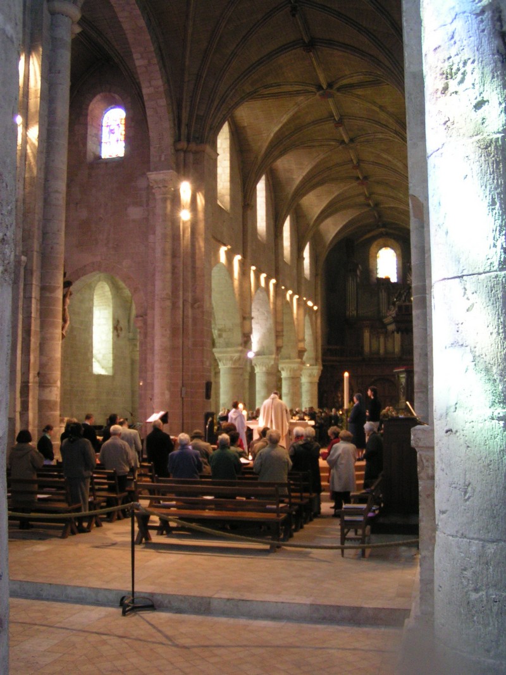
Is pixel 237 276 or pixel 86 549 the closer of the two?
pixel 86 549

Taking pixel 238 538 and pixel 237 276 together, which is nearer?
pixel 238 538

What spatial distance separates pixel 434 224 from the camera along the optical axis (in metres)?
2.87

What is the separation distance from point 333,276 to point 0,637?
41.5 metres

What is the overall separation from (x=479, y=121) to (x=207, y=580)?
489 centimetres

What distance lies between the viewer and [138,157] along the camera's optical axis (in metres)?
20.4

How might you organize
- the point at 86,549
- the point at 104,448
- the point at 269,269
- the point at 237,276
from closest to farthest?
1. the point at 86,549
2. the point at 104,448
3. the point at 237,276
4. the point at 269,269

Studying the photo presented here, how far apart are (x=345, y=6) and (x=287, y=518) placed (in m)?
15.7

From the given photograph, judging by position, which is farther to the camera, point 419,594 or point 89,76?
point 89,76

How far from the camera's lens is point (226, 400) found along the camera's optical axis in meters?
24.9

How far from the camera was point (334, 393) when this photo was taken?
40000 mm

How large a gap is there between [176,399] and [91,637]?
13.5m

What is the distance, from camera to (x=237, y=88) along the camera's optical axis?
20.3 metres

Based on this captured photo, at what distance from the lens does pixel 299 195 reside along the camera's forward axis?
30391mm

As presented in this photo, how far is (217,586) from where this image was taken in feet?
20.0

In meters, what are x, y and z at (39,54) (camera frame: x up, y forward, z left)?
(4.65, 11.70, 3.51)

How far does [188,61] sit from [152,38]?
1.19m

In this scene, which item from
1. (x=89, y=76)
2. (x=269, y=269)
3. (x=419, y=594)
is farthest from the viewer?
(x=269, y=269)

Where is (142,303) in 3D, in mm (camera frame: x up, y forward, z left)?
(946, 19703, 3056)

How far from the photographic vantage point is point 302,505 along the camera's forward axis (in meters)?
9.34

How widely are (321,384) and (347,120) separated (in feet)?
56.7

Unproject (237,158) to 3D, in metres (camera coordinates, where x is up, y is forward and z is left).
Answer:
(6.33, 25.19, 0.55)

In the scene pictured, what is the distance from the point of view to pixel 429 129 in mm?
2895
